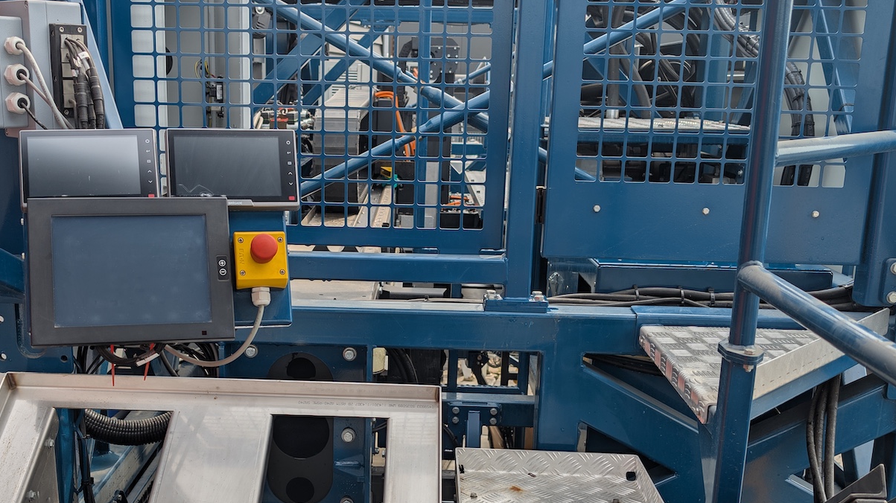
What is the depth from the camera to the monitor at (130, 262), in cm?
147.1
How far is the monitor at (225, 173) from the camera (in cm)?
153.6
